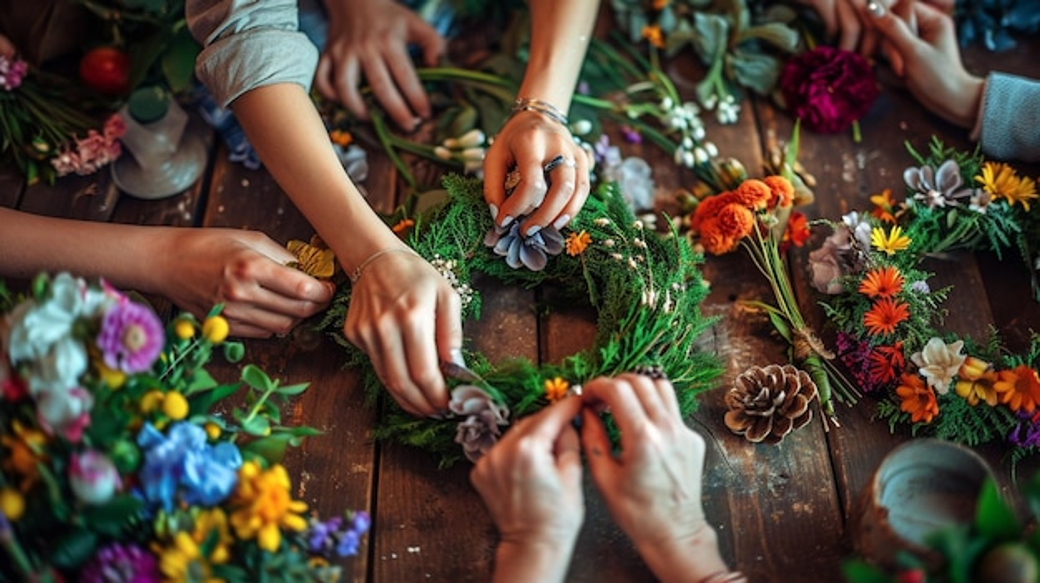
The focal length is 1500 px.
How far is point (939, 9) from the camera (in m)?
1.478
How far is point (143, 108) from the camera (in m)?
1.391
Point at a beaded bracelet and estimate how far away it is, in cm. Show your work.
Location: (371, 259)
Endpoints: (351, 274), (406, 248)
Apparent size = √((406 − 351)² + (274 − 248)²) = 61 px
True size ≈ 5.0 cm
Depth = focal length × true size ÷ apparent size = 1500 × 5.0 ÷ 61 = 123.0 cm
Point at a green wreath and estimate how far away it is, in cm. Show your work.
Location: (590, 273)
Endpoints: (341, 342), (706, 286)
Apparent size = √((706 − 341)² + (342 − 286)²) = 369 px
True size ≈ 30.8 cm
Depth = focal length × true size ÷ apparent size = 1500 × 30.8 ÷ 369 = 125.2 cm
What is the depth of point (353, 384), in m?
1.279
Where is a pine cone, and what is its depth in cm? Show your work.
Location: (770, 402)
Endpoints: (726, 422), (814, 382)
Apparent size = √((814 − 726)² + (422 − 382)²) = 97 px
True size ≈ 8.0 cm
Depth = focal length × true size ÷ apparent size = 1500 × 8.0 ÷ 97 = 123.7 cm
